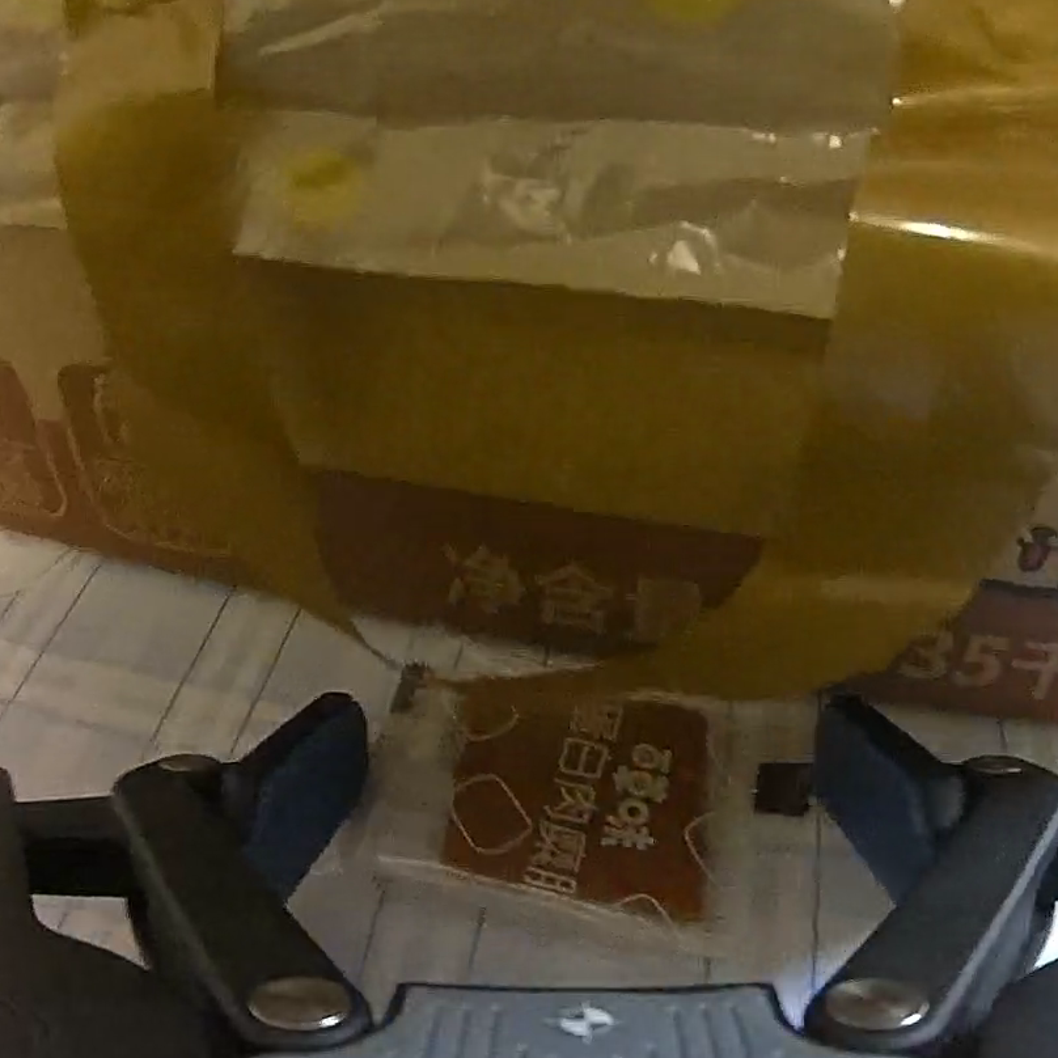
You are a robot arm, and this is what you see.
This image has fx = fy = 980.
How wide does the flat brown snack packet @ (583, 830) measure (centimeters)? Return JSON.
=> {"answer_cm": 4.1}
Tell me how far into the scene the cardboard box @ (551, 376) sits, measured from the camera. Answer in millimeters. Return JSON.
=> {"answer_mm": 117}
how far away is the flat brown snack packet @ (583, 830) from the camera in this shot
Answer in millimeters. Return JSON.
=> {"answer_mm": 144}
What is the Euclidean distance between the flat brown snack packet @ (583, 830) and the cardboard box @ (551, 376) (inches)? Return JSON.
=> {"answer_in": 2.8}
